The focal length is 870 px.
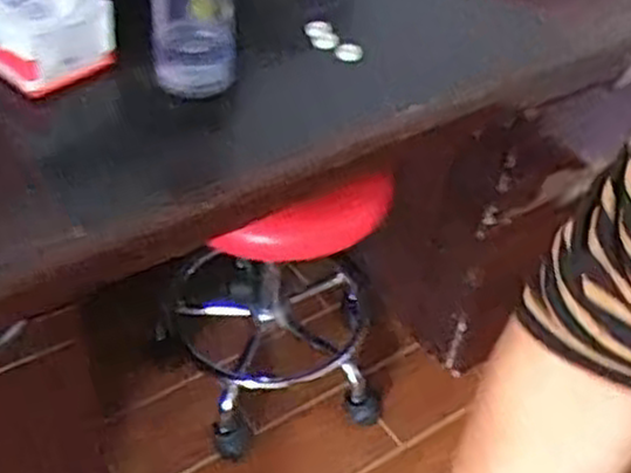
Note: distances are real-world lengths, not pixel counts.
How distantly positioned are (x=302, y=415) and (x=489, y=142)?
1.952 feet

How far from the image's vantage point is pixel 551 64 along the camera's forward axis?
0.895 m

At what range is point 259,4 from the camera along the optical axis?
1.006 m

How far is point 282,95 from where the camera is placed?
107.9 cm

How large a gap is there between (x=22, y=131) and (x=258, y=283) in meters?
0.698

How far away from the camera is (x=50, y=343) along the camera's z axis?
774mm

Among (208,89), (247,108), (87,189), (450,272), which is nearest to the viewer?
(208,89)

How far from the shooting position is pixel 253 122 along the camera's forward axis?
107.8 centimetres

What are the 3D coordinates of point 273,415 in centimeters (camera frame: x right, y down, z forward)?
(-6.8, 28.9, 140.6)

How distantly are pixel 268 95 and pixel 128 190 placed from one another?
0.692 ft

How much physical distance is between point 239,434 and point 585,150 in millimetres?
673

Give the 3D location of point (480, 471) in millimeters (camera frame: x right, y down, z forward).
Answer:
(85, 121, 449)

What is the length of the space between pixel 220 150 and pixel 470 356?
0.530 metres

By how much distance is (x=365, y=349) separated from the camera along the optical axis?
1.490m

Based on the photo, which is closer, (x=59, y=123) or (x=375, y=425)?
(x=59, y=123)

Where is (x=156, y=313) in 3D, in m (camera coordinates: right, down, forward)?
(-0.257, 0.124, 1.404)

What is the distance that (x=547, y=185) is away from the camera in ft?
3.723

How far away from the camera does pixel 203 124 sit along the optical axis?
99.6cm

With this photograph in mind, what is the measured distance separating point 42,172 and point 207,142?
0.673ft

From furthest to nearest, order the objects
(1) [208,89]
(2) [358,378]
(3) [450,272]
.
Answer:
(2) [358,378] → (3) [450,272] → (1) [208,89]

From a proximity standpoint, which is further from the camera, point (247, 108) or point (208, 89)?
point (247, 108)

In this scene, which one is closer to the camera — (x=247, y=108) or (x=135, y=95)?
(x=135, y=95)

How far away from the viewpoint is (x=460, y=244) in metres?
1.187
